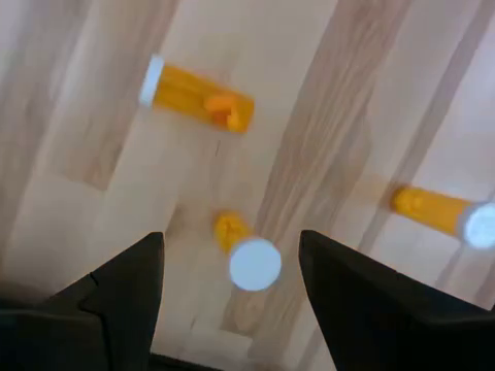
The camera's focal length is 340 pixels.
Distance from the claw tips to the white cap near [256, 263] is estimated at 2.3 inches.
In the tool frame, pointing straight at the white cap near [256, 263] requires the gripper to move down.
